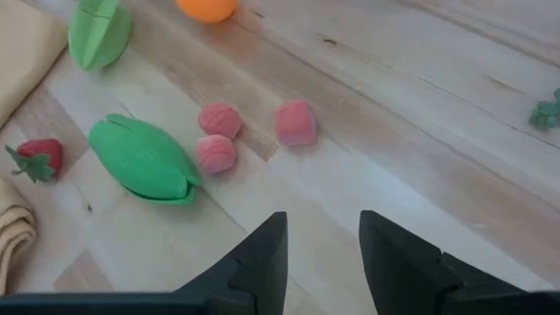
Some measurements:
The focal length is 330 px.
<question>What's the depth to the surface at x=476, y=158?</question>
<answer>18.5 cm</answer>
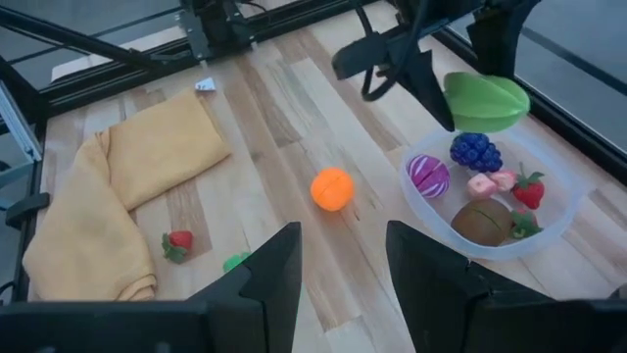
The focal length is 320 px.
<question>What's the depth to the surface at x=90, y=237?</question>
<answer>40.9 cm</answer>
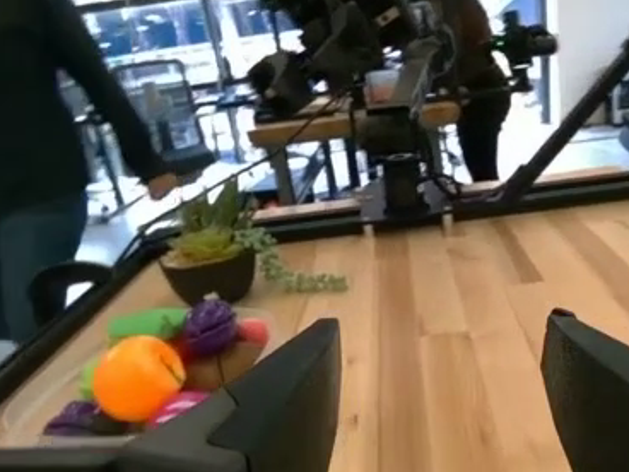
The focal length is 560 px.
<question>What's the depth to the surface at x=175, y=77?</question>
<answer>355.0 cm</answer>
